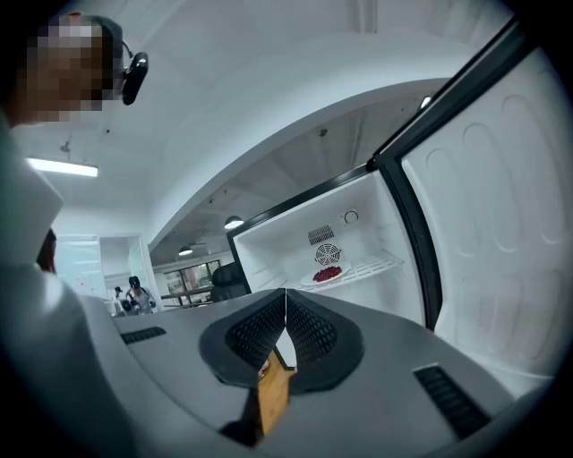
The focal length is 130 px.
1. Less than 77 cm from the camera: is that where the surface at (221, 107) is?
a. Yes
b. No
b.
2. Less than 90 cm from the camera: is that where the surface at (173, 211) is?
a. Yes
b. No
b.
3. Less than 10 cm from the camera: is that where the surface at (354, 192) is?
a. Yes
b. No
b.
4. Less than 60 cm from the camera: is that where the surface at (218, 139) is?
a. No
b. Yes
a.
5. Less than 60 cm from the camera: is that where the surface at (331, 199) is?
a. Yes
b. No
a.
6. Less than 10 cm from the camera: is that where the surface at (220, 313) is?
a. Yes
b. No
a.
